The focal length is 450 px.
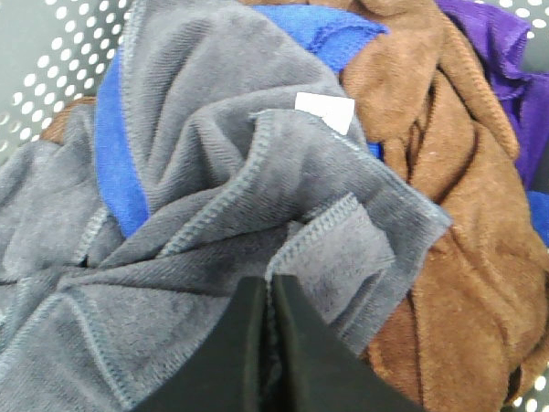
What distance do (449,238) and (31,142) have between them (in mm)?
199

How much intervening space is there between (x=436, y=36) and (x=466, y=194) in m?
0.076

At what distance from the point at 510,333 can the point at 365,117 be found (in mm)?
112

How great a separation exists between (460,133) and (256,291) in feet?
0.497

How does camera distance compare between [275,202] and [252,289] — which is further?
[275,202]

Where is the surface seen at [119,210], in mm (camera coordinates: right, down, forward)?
(-68, 2, 197)

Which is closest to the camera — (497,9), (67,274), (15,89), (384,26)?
(67,274)

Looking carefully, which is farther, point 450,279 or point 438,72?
point 438,72

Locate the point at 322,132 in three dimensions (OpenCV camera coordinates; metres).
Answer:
(0.020, -0.031, 0.191)

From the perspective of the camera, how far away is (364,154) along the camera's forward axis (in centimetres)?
20.2

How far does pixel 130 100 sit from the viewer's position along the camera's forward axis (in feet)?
0.643

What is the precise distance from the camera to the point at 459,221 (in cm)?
19.7

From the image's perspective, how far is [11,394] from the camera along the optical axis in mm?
166

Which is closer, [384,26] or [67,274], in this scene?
[67,274]

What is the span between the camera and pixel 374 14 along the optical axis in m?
0.215

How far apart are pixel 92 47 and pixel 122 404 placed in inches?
6.60

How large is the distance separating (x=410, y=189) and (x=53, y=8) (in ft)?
0.545

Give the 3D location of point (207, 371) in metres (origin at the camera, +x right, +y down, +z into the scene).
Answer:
(-0.011, 0.027, 0.075)

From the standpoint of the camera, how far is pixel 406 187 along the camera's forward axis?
0.185 meters

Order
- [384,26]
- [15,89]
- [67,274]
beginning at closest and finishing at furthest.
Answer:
[67,274] < [15,89] < [384,26]

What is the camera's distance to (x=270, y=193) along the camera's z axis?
17.9cm

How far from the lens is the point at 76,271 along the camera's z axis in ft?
0.580

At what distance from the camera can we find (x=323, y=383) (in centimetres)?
7.2
